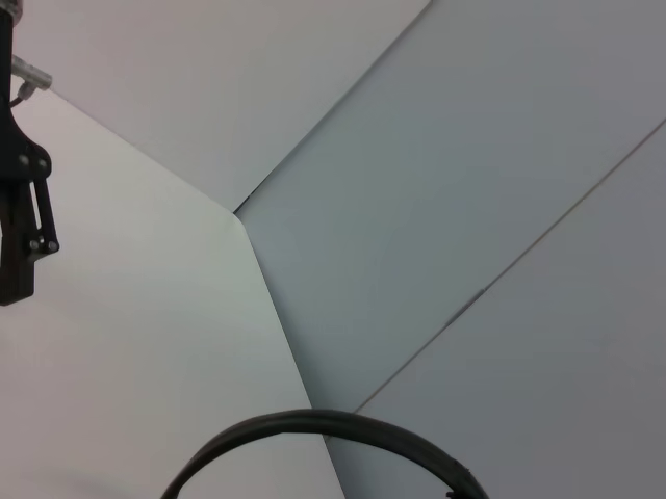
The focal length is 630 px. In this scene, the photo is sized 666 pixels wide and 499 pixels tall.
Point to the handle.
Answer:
[312,421]

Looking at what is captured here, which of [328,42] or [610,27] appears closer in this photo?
[610,27]

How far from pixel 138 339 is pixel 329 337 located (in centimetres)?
23.7

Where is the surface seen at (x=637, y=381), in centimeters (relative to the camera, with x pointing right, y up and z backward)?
(21.0, -9.2, -45.0)

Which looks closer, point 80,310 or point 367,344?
point 80,310

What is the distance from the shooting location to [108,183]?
0.66m

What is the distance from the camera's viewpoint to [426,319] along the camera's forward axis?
599 millimetres

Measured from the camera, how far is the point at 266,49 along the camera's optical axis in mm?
769

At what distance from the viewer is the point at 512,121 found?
2.072ft

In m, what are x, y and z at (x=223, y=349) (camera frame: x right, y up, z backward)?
(-0.106, -0.090, -0.572)

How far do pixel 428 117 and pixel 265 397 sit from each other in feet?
1.18

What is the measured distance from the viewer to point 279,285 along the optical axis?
767mm

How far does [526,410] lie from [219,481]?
239mm

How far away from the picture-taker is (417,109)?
2.405ft

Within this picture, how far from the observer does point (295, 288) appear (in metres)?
0.74

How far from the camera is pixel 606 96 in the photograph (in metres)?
0.57

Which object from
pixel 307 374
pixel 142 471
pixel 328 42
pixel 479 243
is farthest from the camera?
pixel 328 42

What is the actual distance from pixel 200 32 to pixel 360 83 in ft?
0.70
